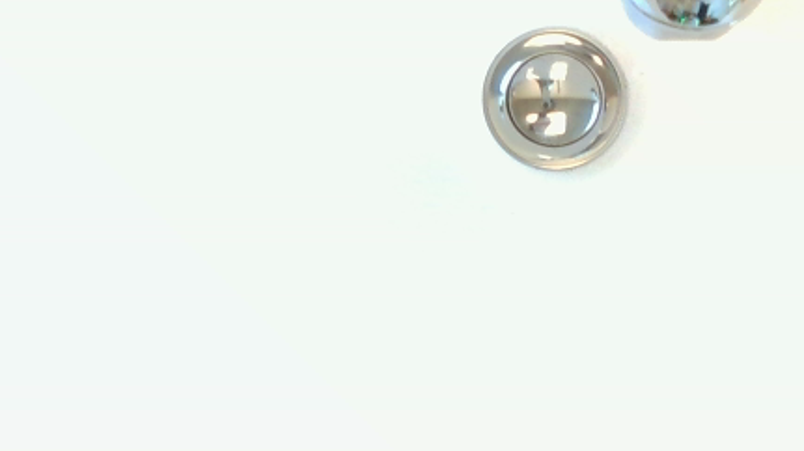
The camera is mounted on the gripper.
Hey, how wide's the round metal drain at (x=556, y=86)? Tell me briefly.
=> The round metal drain at (x=556, y=86): about 5.5 cm.
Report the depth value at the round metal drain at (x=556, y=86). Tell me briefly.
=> Depth: 43.9 cm.
